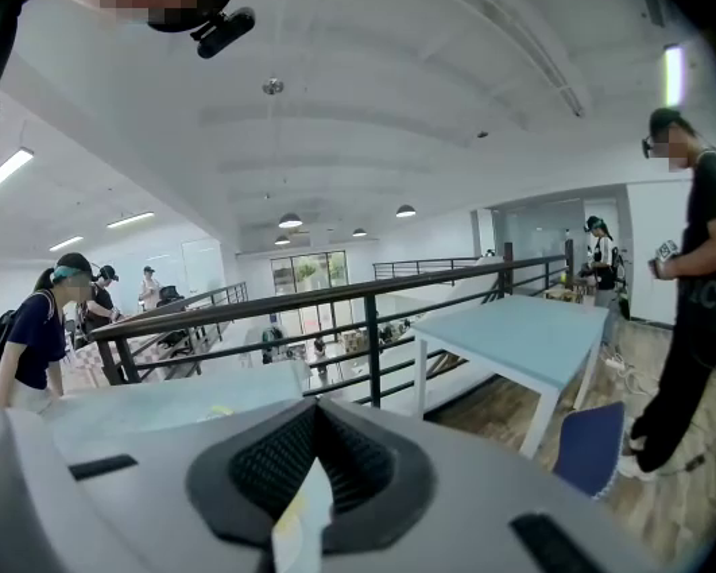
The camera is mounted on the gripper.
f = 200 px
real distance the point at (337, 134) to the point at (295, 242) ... 11.9 feet
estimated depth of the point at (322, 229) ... 20.8 feet
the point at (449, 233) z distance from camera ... 18.1 feet
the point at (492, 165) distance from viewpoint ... 12.7 feet
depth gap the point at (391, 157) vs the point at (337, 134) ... 3.7 feet
